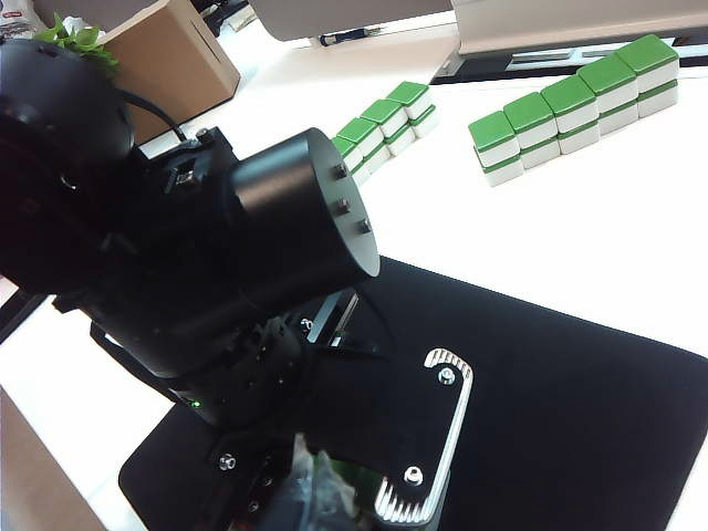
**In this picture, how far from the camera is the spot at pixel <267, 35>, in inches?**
42.3 inches

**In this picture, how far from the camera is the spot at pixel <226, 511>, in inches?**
8.7 inches

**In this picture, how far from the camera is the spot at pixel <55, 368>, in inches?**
23.4 inches

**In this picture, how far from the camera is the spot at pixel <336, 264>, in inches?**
6.8 inches

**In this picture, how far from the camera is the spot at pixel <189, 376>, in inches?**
8.2 inches

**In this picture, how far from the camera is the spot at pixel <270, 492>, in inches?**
8.9 inches

